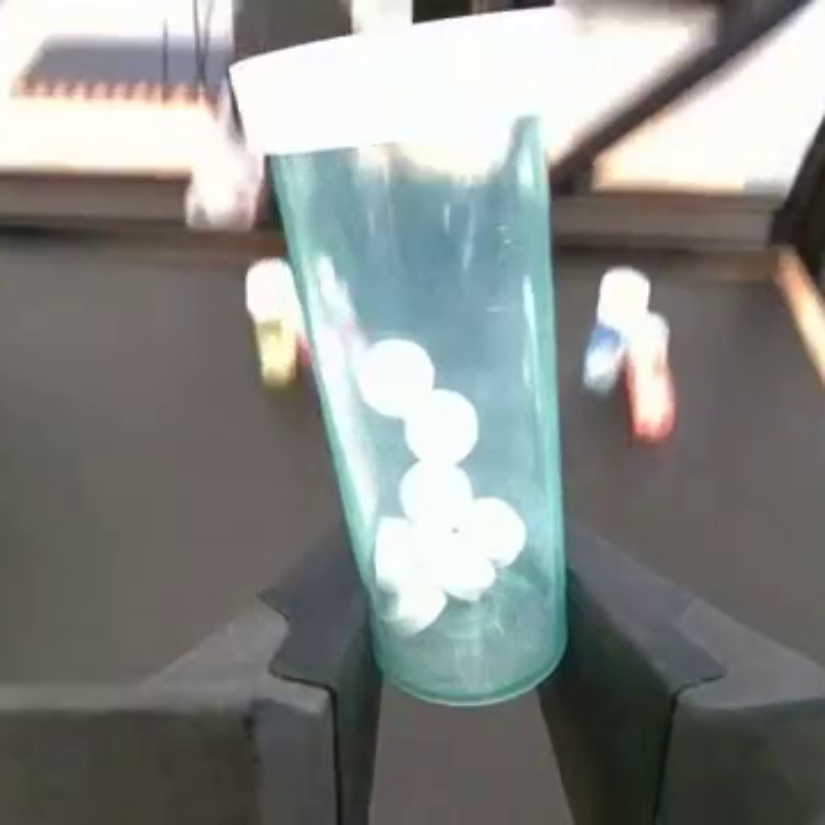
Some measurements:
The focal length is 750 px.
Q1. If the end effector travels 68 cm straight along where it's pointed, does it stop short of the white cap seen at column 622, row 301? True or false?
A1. false

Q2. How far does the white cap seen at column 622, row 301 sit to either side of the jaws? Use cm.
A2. 12.7 cm right

